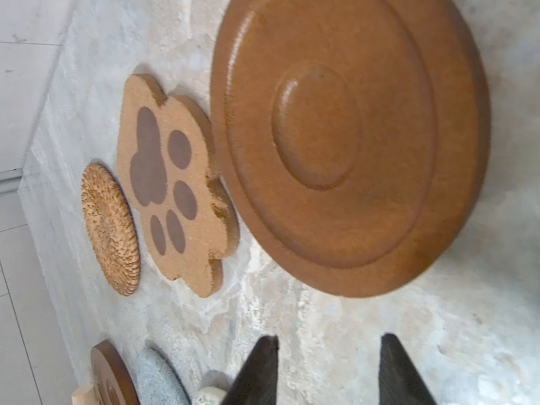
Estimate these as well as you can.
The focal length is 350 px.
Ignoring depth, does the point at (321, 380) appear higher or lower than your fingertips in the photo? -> Lower.
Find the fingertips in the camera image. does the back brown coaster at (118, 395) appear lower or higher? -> Lower.
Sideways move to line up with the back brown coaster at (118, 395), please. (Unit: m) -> Left by 0.200 m.
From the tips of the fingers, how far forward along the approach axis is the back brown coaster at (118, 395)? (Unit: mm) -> 157 mm.
